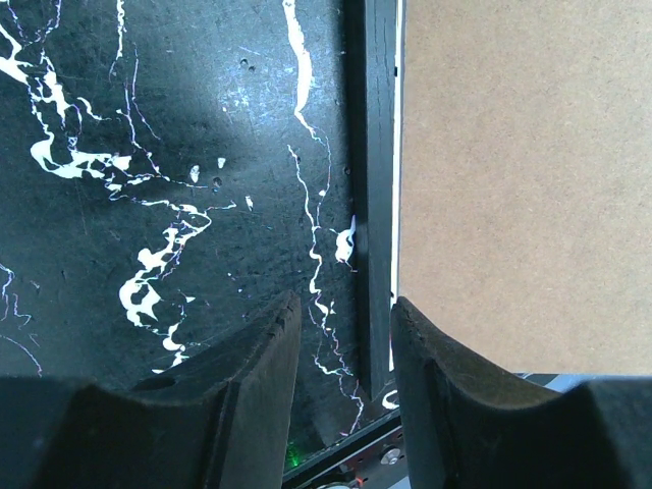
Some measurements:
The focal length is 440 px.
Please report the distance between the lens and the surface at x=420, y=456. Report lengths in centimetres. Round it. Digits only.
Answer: 8
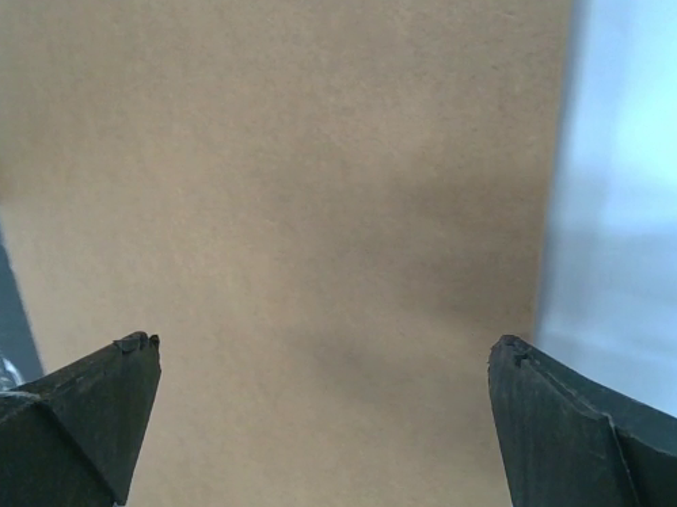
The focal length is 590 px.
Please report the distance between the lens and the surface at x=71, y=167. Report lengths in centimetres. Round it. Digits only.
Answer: 28
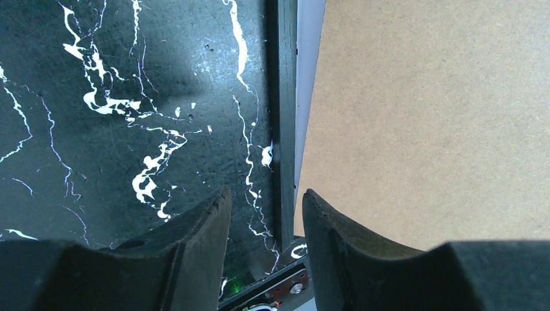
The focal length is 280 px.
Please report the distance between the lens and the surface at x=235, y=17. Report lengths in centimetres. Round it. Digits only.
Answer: 18
